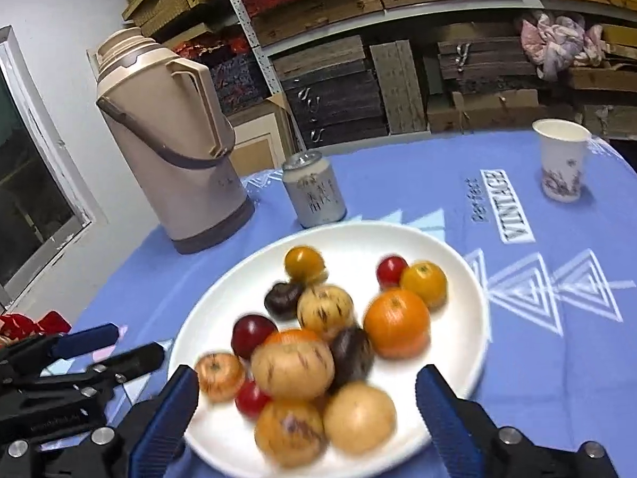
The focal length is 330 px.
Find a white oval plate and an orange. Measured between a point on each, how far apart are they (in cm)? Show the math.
White oval plate: pixel (353, 250), depth ~ 32.6 cm
Orange: pixel (397, 315), depth ~ 20.9 cm
Gap in the image plane ~ 5.6 cm
Depth gap = 32.6 - 20.9 = 11.7 cm
Distance = sqrt(gap in the image plane**2 + depth gap**2) = sqrt(5.6**2 + 11.7**2) = 13.0 cm
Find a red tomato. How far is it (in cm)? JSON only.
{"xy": [392, 267], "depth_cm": 26.3}
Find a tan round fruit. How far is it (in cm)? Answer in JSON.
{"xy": [359, 418], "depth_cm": 17.1}
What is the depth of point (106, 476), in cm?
5.7
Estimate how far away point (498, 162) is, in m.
0.396
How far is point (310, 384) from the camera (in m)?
0.168
